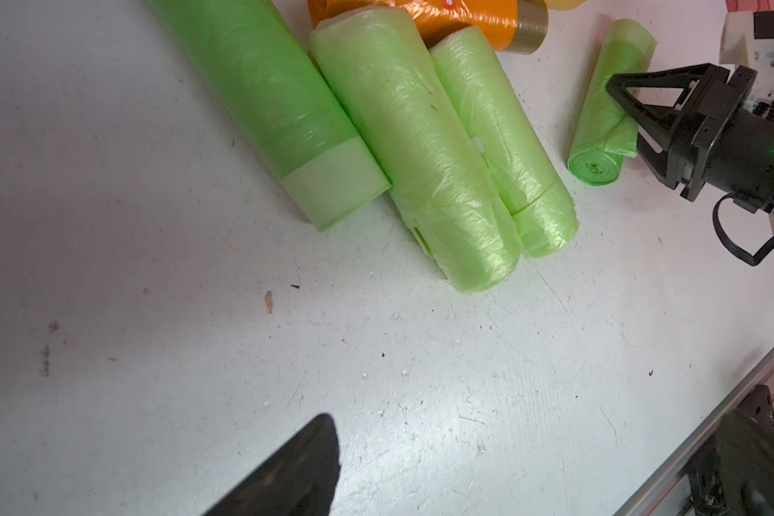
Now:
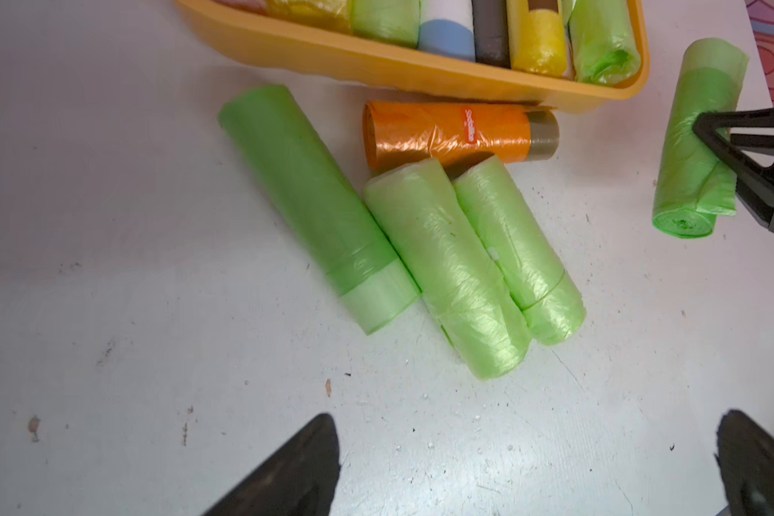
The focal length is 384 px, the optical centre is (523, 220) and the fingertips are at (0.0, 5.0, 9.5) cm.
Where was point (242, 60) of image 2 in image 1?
out of view
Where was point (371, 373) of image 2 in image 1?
[325, 286]
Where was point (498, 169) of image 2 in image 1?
[482, 42]
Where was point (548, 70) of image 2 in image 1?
out of view
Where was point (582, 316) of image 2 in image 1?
[575, 226]
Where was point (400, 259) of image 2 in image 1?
[361, 136]
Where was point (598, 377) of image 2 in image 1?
[583, 301]
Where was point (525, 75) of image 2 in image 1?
out of view
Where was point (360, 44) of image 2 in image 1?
out of view
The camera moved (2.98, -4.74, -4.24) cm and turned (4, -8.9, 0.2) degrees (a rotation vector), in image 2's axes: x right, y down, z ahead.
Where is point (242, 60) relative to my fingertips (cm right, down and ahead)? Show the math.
Match in image 1: out of view, so can't triangulate
Depth by eye ≈ 23.2 cm
Right of the camera ≈ -17.1 cm
Down from the camera ≈ -9.0 cm
Offset = (right, down, depth) − fingertips = (-17.1, -9.0, 23.2) − (0.0, 5.0, 9.5) = (-17.1, -14.0, 13.7) cm
Between the fingers? no
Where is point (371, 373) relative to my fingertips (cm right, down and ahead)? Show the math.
Match in image 1: (325, 286)
Lens distortion: small, but non-square pixels can throw off triangulation
Depth by eye ≈ 25.0 cm
Right of the camera ≈ -10.0 cm
Down from the camera ≈ 9.4 cm
Offset = (right, down, depth) − fingertips = (-10.0, 9.4, 25.0) − (0.0, 5.0, 9.5) = (-10.0, 4.4, 15.5) cm
Between the fingers? no
